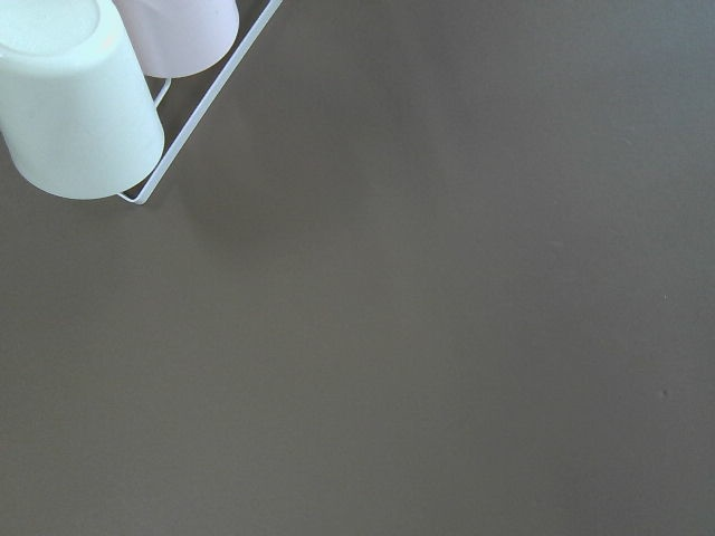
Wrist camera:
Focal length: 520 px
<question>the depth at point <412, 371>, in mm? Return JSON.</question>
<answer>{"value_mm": 368}</answer>
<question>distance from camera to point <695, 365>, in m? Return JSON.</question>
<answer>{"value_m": 0.378}</answer>
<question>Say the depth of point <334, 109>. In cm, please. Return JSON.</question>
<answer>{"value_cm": 36.7}</answer>
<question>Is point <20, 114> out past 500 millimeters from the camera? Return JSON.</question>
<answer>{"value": false}</answer>
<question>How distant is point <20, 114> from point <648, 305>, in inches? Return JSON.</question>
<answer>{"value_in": 15.7}</answer>
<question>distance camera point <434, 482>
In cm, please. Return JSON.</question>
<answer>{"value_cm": 36.8}</answer>
